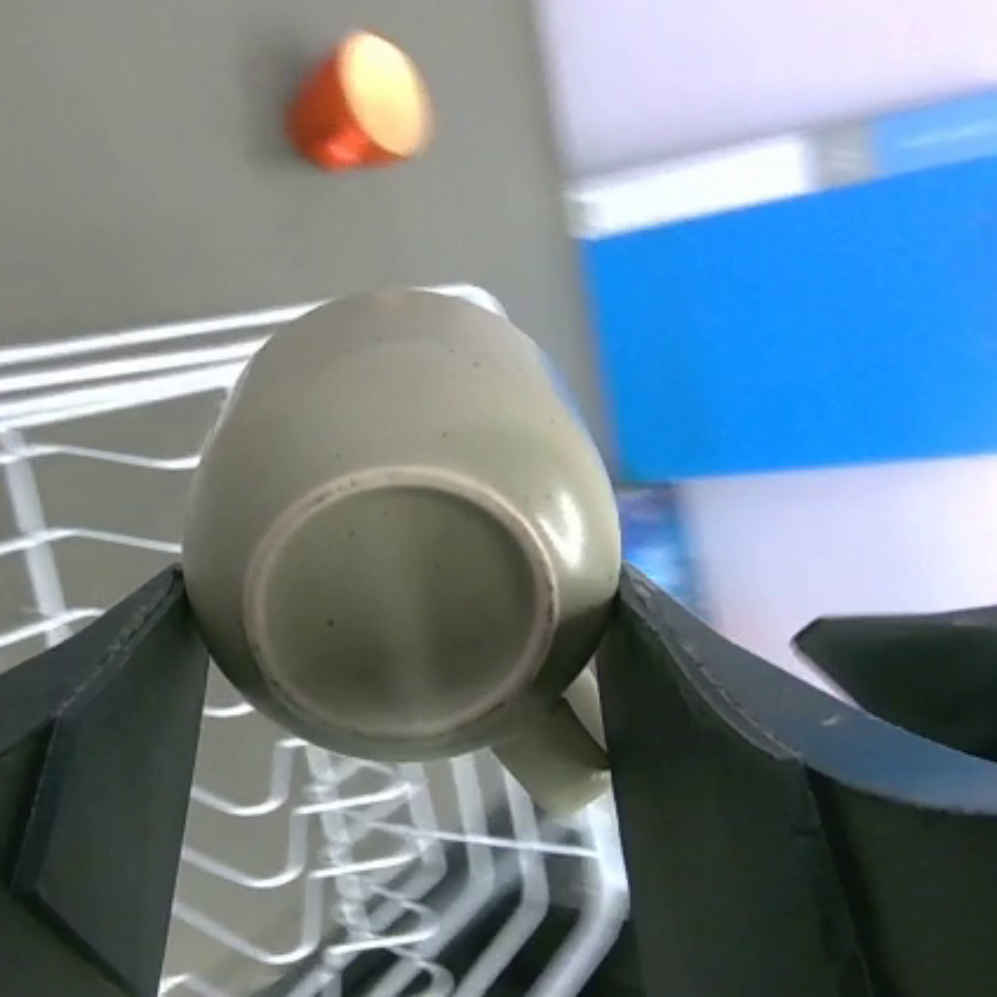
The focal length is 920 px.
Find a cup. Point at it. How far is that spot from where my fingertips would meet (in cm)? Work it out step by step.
Where the fingertips would meet: pixel (401, 585), depth ≈ 14.9 cm
Cup: pixel (400, 523), depth ≈ 11.2 cm
Forward = object depth - fingertip depth = 11.2 - 14.9 = -3.7 cm
Right of the fingertips ≈ 0.0 cm
Down from the fingertips ≈ -1.2 cm
Total distance = √(forward² + right² + down²) = √((-3.7)² + 0.0² + (-1.2)²) = 3.9 cm
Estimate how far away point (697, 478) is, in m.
0.776
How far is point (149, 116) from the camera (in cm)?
41.6
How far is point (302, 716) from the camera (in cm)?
12.3
